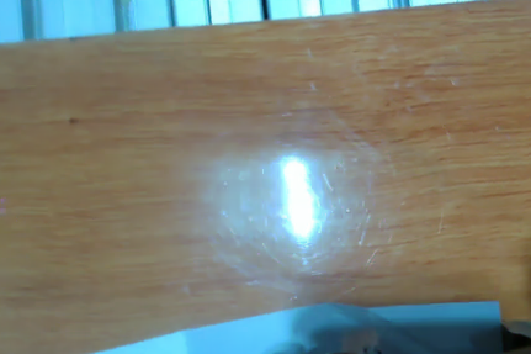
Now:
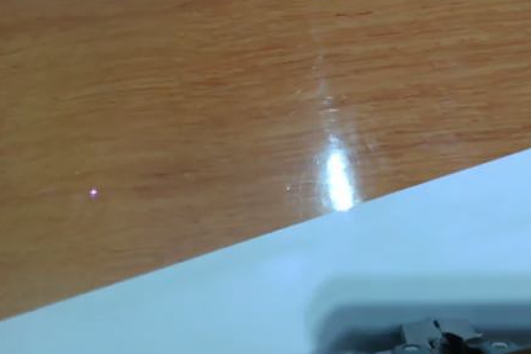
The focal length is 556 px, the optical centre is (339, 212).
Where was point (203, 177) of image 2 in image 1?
[65, 293]
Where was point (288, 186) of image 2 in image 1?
[137, 307]
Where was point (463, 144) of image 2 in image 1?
[285, 284]
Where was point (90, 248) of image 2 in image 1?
out of view
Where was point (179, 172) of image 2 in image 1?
[45, 287]
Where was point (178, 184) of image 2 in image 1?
[43, 298]
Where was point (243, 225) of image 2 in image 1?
[94, 337]
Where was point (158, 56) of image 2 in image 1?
[39, 188]
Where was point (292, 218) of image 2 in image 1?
[137, 334]
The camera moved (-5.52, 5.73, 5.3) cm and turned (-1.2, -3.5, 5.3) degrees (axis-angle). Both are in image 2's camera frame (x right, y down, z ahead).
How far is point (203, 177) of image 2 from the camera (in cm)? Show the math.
Same point in image 1: (65, 293)
Lens distortion: small
Without the rotation = (65, 293) rotated by (1.2, 3.5, -5.3) degrees = (115, 302)
Parallax in y = 302 - 177 = 125 px
Pixels from centre = 302 - 212 = 90 px
Depth = (focal length * move down - pixels from centre * move ahead) / parallax = (556 * 5.73 - 90 * 5.3) / 125 = (3185.88 - 477) / 125 = 2708.88 / 125 = 21.7 cm
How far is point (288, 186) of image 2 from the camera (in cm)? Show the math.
Same point in image 1: (137, 307)
Lens distortion: small
Without the rotation = (137, 307) rotated by (1.2, 3.5, -5.3) degrees = (184, 310)
Parallax in y = 310 - 186 = 124 px
Pixels from centre = 310 - 212 = 98 px
Depth = (focal length * move down - pixels from centre * move ahead) / parallax = (556 * 5.73 - 98 * 5.3) / 124 = (3185.88 - 519.4) / 124 = 2666.48 / 124 = 21.5 cm
